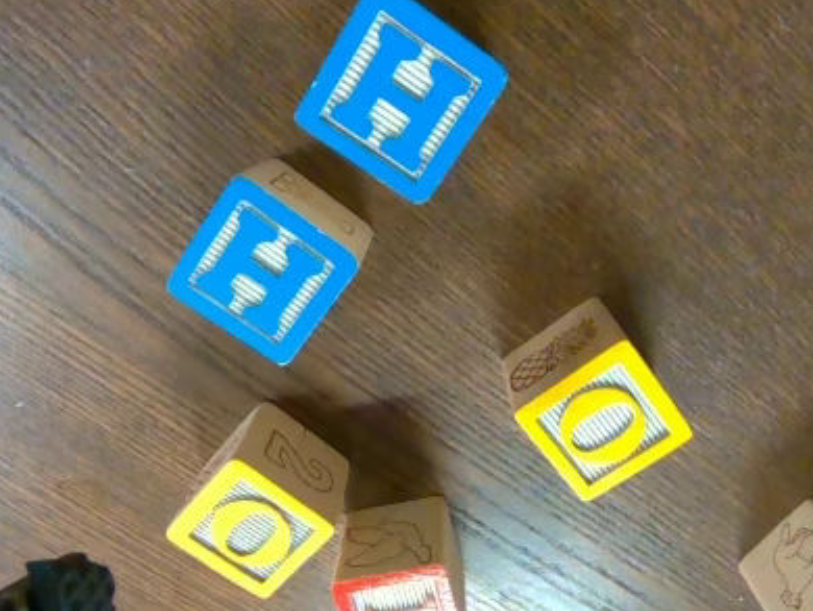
On screen, must the blue-edged cube at (274,253) move down or up to reach the block at (409,84)?
up

Which horizontal direction in the frame leads the blue-edged cube at (274,253) to the block at (409,84)?
right

